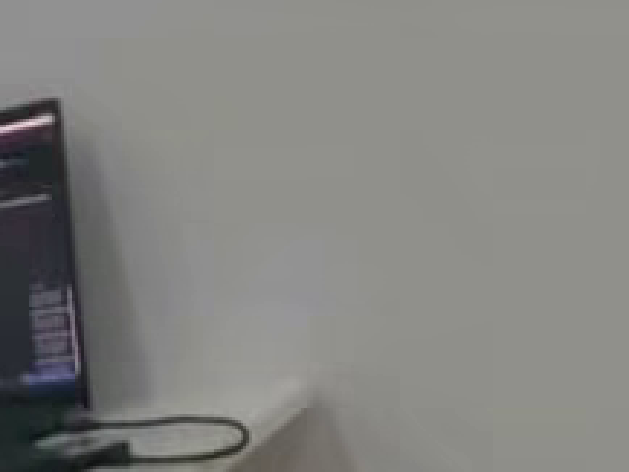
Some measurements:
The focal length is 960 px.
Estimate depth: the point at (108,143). Around 82.1 centimetres.
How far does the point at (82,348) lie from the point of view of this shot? Around 79.1 centimetres.
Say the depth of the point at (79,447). Around 64.4 centimetres.
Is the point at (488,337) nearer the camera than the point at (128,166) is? Yes.
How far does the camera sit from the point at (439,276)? Around 71.5 centimetres.
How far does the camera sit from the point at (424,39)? Around 71.1 centimetres.
